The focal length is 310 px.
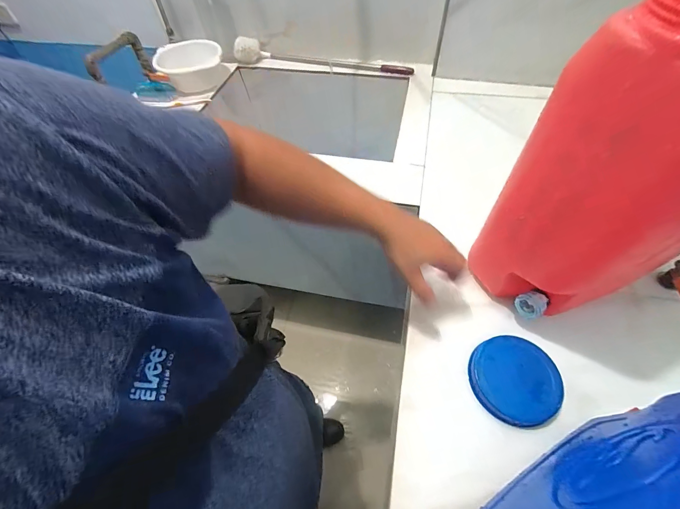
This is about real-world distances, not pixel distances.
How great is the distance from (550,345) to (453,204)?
27.76 inches

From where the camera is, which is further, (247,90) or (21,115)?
(247,90)

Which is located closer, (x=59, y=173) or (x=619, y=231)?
(x=59, y=173)

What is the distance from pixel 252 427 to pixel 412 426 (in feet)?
0.850

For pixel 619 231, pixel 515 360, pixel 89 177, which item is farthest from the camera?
pixel 515 360

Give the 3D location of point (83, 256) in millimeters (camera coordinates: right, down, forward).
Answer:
(-137, 1, 164)

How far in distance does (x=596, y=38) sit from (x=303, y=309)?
1.386 m

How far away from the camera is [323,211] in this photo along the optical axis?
0.404 meters

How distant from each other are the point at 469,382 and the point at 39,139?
20.98 inches

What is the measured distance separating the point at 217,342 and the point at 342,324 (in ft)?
4.139

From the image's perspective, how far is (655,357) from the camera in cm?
46.6

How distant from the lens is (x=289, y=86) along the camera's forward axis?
44.52 inches

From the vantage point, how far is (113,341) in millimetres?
171

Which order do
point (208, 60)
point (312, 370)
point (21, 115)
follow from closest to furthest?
point (21, 115), point (208, 60), point (312, 370)

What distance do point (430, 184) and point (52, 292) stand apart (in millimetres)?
1098

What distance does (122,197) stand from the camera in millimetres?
186

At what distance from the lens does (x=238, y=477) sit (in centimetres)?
26.5

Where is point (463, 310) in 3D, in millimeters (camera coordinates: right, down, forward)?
(209, 95, 520)

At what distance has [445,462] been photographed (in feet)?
1.370

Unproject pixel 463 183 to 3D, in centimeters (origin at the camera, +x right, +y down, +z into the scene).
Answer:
(42.0, -24.1, 104.4)

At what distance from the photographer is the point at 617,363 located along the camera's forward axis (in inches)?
18.28

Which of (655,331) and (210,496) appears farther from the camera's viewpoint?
(655,331)

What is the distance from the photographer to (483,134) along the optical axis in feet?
2.991
